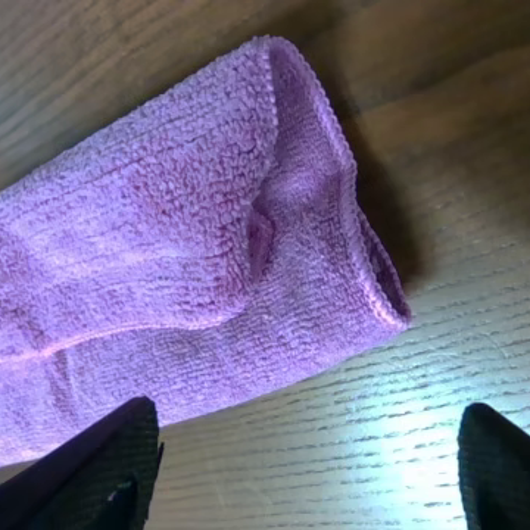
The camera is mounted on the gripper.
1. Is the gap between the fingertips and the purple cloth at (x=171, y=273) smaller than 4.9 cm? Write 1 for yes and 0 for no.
0
